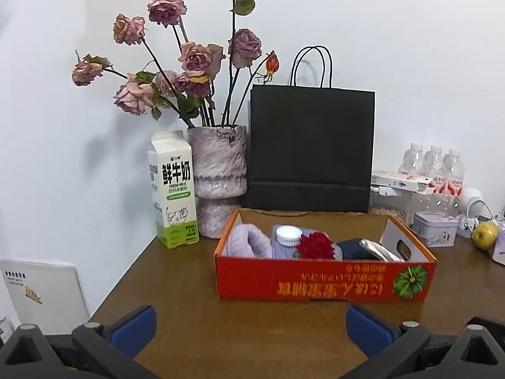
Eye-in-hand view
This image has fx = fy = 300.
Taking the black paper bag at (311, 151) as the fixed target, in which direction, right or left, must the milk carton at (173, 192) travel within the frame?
right
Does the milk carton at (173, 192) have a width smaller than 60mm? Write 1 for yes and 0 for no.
0
